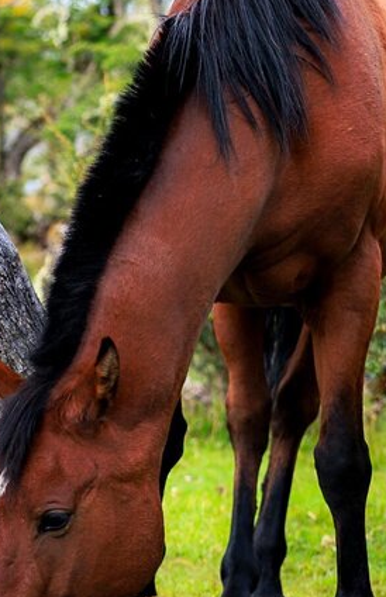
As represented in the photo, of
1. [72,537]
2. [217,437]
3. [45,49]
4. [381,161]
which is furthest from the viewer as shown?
[45,49]

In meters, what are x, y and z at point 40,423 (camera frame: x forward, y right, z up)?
(3.40, -0.42, -0.34)

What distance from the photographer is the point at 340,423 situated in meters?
4.40

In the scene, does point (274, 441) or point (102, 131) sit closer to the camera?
point (274, 441)

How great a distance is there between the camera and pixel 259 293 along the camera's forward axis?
4.40m

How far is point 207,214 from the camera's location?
3.64 m

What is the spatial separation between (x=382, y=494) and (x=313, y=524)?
0.76 m

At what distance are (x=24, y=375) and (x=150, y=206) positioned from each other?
1.00 metres

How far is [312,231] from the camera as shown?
4173 millimetres

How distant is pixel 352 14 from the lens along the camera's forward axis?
442cm

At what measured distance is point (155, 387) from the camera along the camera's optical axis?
137 inches

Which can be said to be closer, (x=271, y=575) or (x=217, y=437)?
(x=271, y=575)

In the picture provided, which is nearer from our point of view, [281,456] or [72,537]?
[72,537]

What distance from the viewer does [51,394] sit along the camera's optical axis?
3.41 meters

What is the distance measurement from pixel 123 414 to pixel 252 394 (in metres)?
1.96

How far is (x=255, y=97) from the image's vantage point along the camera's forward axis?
384 cm

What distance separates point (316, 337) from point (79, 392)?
1.34 m

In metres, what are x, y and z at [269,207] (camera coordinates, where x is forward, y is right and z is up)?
(3.98, 0.25, 0.30)

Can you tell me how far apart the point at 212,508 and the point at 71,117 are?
28.7 feet

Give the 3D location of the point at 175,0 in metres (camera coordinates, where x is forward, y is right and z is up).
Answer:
(4.95, -0.07, 1.23)

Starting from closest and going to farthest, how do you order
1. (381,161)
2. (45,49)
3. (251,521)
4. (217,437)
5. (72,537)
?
(72,537)
(381,161)
(251,521)
(217,437)
(45,49)

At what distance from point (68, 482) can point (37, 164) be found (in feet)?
54.7

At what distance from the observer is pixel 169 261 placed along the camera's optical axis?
11.6 ft
